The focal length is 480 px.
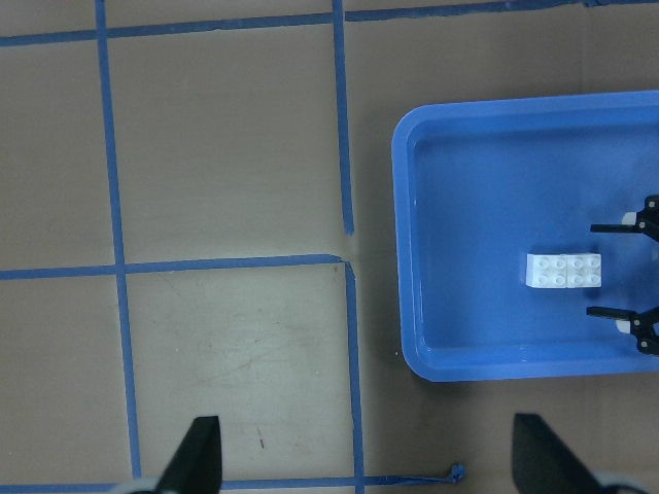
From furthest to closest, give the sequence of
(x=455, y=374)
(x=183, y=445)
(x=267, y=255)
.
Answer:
(x=267, y=255) → (x=455, y=374) → (x=183, y=445)

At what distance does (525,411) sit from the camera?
19.66 inches

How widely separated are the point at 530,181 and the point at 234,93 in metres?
0.313

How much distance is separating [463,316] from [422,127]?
7.72 inches

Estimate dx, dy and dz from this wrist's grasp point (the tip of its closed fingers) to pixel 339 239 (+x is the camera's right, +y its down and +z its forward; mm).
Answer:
(-5, -68, 333)

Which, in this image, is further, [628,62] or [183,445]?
[628,62]

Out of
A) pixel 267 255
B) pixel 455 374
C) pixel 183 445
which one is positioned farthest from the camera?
pixel 267 255

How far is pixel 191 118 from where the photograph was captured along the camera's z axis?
0.491 metres

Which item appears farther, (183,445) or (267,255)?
(267,255)

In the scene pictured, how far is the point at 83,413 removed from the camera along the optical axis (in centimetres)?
51.9

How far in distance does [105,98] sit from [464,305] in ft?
1.403

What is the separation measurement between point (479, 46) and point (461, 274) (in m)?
0.228

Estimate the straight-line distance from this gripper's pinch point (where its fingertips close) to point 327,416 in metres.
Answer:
0.368

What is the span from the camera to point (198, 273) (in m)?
0.503

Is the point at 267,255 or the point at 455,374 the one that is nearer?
the point at 455,374

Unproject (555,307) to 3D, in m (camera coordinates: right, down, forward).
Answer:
(0.229, 0.060, 0.489)

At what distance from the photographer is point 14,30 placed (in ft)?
1.609

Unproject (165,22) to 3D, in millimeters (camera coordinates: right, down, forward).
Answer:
(-169, -231, 484)

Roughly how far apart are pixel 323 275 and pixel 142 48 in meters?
0.297

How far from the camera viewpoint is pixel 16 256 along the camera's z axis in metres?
0.508

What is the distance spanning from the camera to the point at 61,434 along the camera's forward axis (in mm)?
521

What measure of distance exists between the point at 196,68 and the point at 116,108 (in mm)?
93

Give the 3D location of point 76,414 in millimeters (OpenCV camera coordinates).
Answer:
(-278, 180, 519)

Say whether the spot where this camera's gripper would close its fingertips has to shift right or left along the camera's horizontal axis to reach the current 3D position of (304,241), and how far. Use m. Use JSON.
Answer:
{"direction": "left", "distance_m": 0.041}

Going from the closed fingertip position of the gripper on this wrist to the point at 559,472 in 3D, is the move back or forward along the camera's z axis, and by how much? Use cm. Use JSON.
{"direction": "back", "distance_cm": 4.5}

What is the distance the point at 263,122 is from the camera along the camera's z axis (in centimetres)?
48.8

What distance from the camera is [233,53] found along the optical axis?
0.484m
